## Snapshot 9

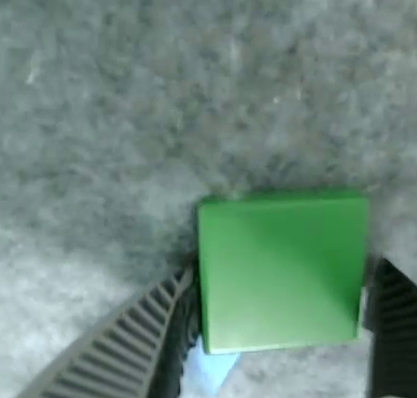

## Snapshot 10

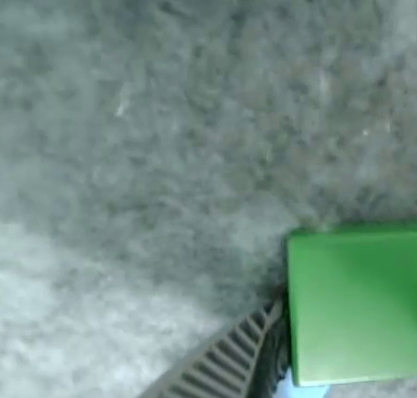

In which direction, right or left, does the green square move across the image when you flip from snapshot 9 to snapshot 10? right
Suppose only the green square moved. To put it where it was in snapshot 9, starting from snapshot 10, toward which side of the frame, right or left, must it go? left
